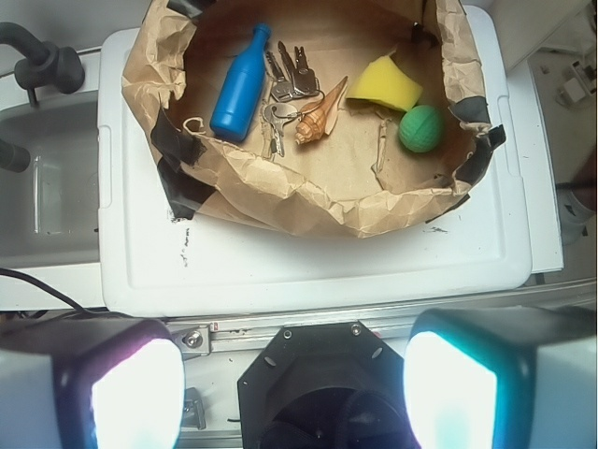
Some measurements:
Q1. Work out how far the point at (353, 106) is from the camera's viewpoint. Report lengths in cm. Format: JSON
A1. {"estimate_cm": 29.2}

